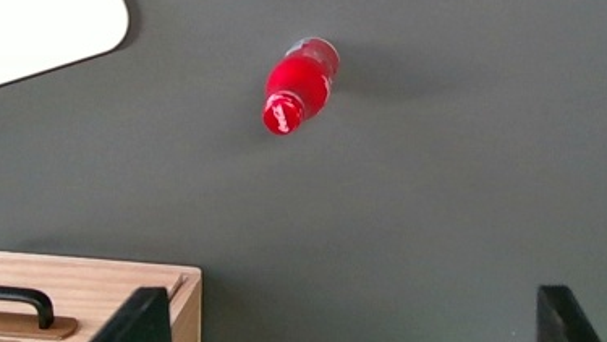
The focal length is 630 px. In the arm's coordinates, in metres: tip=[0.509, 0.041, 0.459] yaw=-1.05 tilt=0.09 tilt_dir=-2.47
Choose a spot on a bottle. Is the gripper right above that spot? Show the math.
Bottle: at (298, 89)
Spot straight below the gripper: (370, 34)
Gap right in the image ≈ -0.053 m
Gap up in the image ≈ -0.019 m
Image right, in the arm's axes = (cos(yaw), sin(yaw)) = (cos(-1.05), sin(-1.05)) = (0.498, -0.867)
Image up, in the arm's axes = (-sin(yaw), cos(yaw)) = (0.867, 0.498)
Move = gap right · image right + gap up · image up = -0.053 · (0.498, -0.867) + (-0.019) · (0.867, 0.498) = (-0.043, 0.036) m
Target = tip + move = (0.509, 0.041) + (-0.043, 0.036) = (0.466, 0.077) m
Length of the move = √((-0.043)² + 0.036²) = 0.056 m
Lined up (within 0.02 m)? 0.056 ≥ 0.02, so no
